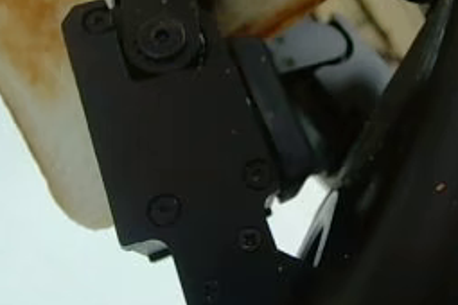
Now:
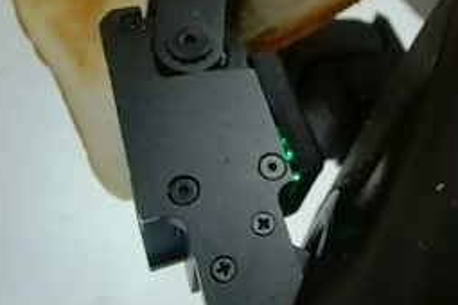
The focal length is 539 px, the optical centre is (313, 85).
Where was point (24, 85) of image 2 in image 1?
out of view
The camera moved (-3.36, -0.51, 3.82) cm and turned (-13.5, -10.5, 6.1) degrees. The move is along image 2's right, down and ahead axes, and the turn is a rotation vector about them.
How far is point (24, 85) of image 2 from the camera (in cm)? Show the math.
Match in image 1: out of view, so can't triangulate
Estimated depth ≈ 24.6 cm
